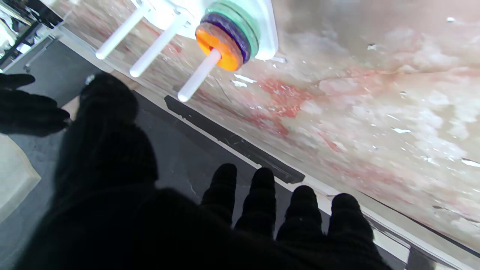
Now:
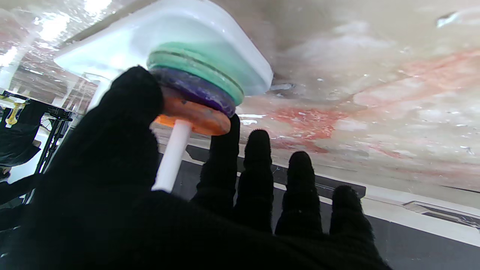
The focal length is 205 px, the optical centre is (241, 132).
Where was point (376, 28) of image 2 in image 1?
[341, 38]
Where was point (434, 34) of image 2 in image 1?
[365, 53]
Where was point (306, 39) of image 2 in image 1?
[305, 30]
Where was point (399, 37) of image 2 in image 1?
[350, 48]
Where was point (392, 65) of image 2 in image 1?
[344, 66]
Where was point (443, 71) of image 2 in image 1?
[367, 79]
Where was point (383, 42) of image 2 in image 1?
[342, 48]
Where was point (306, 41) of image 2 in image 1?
[305, 32]
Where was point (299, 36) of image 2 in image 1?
[302, 27]
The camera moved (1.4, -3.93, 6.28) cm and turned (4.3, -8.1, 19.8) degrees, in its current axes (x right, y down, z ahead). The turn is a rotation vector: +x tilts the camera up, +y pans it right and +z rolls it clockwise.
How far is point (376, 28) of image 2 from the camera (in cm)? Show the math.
Same point in image 1: (341, 38)
Lens distortion: small
Without the rotation = (341, 38) rotated by (-4.3, 8.1, -19.8) degrees = (337, 16)
Shift in x = 337 - 376 = -39 px
Pixels from centre = 337 - 241 = 96 px
Depth = (focal length · move right - pixels from centre · move ahead) / shift = (205 · 1.4 - 96 · 6.28) / (-39) = (287 - 602.88) / (-39) = -315.88 / (-39) = 8.1 cm
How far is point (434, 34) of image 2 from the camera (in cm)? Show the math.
Same point in image 1: (365, 53)
Lens distortion: small
Without the rotation = (365, 53) rotated by (-4.3, 8.1, -19.8) degrees = (368, 20)
Shift in x = 368 - 434 = -66 px
Pixels from centre = 368 - 241 = 127 px
Depth = (focal length · move right - pixels from centre · move ahead) / shift = (205 · 1.4 - 127 · 6.28) / (-66) = (287 - 797.56) / (-66) = -510.56 / (-66) = 7.7 cm
